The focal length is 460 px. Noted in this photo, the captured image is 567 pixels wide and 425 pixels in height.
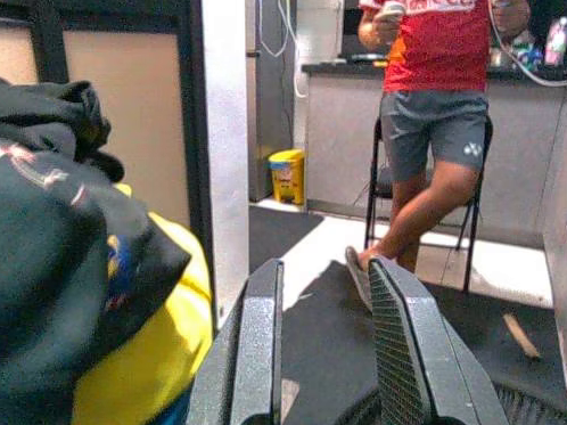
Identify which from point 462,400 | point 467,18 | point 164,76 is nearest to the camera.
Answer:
point 462,400

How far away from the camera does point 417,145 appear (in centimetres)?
136.4

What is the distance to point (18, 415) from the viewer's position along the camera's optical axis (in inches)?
5.81

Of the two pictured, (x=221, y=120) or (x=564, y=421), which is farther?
(x=221, y=120)

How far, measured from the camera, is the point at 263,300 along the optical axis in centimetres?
8.4

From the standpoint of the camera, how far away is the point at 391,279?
99mm

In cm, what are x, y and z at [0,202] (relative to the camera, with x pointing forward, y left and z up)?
(15.9, 9.7, 0.4)

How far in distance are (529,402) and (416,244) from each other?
106.9 cm

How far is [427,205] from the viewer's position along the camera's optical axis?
51.51 inches

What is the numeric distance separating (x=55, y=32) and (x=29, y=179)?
0.796 meters

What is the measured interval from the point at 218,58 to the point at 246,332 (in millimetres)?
1119

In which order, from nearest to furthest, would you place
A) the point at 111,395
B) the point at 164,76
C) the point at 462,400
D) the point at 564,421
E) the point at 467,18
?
1. the point at 462,400
2. the point at 111,395
3. the point at 564,421
4. the point at 164,76
5. the point at 467,18

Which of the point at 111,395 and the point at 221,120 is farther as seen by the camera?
the point at 221,120

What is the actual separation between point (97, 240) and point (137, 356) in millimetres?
88

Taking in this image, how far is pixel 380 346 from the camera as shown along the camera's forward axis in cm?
9.5

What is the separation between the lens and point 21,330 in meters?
0.152

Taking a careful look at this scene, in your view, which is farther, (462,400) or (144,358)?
(144,358)

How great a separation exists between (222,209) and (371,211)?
0.659m

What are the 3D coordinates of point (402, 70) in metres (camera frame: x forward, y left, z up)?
(1.353, -0.348, 0.415)

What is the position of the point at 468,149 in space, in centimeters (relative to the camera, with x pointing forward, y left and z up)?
(126.3, -50.4, 17.1)

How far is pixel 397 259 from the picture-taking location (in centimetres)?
145.2

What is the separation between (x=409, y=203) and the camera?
4.464ft

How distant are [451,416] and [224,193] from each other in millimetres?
1182
